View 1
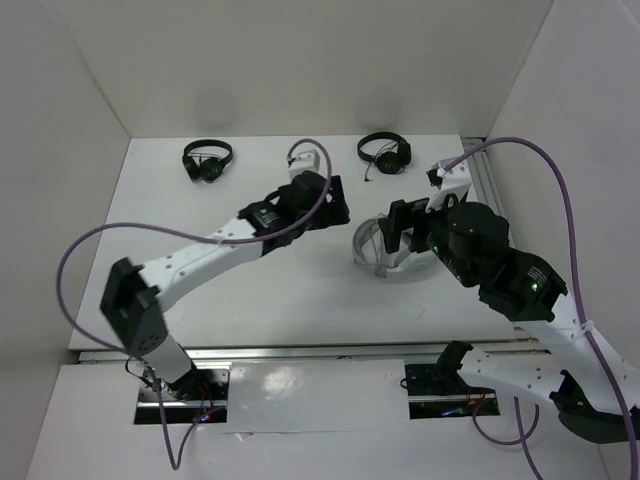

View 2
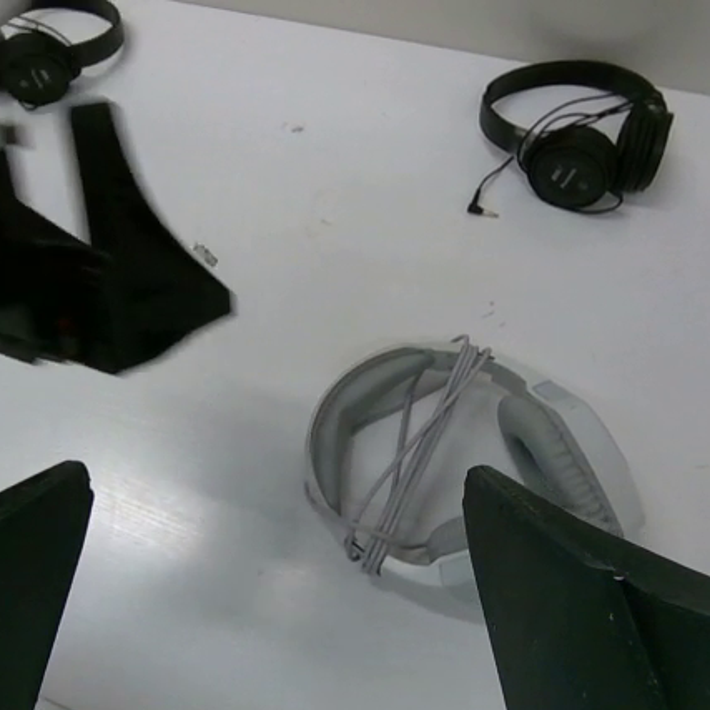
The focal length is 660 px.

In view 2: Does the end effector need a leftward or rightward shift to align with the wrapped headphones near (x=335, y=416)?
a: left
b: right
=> b
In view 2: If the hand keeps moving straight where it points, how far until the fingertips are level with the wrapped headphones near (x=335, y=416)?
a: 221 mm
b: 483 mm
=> a
